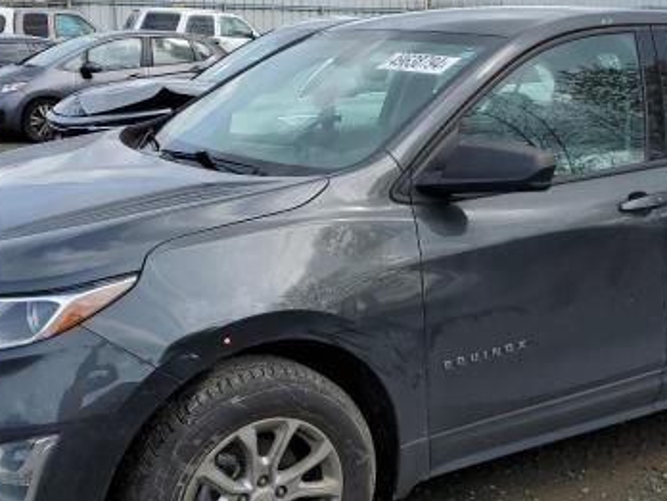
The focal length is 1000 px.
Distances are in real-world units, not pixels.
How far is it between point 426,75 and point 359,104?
243 millimetres

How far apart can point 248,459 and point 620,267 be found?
1.45 metres

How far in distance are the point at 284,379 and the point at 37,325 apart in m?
0.68

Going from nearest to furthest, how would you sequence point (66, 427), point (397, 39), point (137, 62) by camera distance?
point (66, 427) < point (397, 39) < point (137, 62)

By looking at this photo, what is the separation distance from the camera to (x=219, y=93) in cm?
409

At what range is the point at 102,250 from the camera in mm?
2607

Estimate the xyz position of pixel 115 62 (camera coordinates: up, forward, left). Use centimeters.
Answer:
(263, 1436, 305)

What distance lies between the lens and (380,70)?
3.49 metres

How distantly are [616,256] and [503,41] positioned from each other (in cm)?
81

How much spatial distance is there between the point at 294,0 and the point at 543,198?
2906cm

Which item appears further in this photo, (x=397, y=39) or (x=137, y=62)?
(x=137, y=62)

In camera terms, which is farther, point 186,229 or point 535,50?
point 535,50

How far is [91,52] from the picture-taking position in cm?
1440

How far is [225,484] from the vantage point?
2734 mm

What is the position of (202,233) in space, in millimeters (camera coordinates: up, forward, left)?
(45, 2705, 352)

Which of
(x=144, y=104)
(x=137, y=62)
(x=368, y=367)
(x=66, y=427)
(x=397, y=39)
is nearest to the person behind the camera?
(x=66, y=427)

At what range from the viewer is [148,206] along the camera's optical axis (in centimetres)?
282

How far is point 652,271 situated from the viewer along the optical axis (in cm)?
345

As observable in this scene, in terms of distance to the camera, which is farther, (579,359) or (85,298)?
(579,359)

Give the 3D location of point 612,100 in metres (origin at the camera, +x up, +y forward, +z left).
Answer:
(0.53, 3.52, -0.98)

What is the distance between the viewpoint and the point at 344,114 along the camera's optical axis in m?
3.36

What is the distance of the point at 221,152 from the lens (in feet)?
11.3

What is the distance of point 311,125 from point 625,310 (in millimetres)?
1250
